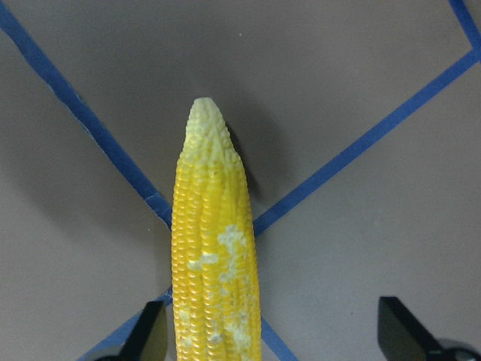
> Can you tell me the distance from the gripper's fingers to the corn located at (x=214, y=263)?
About 3.6 centimetres
